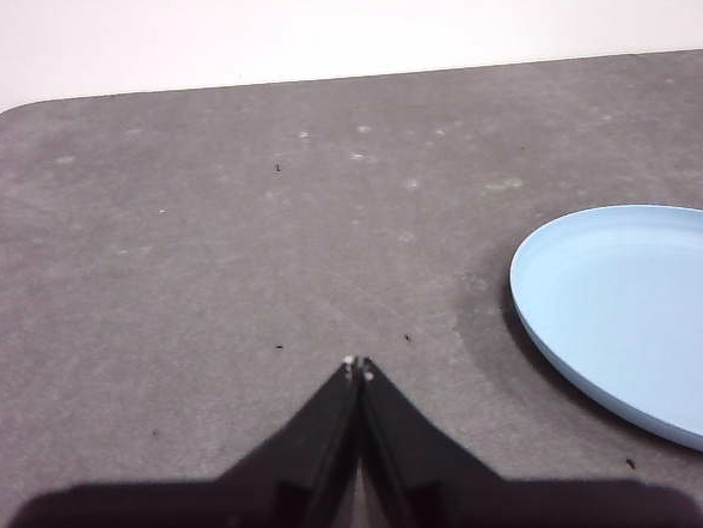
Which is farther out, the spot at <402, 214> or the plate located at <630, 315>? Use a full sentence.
Out of the spot at <402, 214> and the plate located at <630, 315>, the one further from the camera is the spot at <402, 214>.
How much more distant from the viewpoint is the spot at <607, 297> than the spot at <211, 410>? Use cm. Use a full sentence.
Seen from the camera, the spot at <607, 297> lies further off than the spot at <211, 410> by about 5.3 centimetres.
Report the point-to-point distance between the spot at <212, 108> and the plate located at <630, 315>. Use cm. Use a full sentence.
The spot at <212, 108> and the plate located at <630, 315> are 51.4 centimetres apart.
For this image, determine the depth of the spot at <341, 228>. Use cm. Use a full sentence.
The range from the camera to the spot at <341, 228> is 40.8 centimetres.
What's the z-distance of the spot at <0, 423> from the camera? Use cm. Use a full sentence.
The spot at <0, 423> appears at a camera distance of 26.7 centimetres.
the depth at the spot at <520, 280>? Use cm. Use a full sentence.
In camera coordinates, the spot at <520, 280> has a depth of 31.4 centimetres.
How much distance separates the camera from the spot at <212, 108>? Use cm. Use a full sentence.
The picture puts the spot at <212, 108> at a depth of 64.7 centimetres.
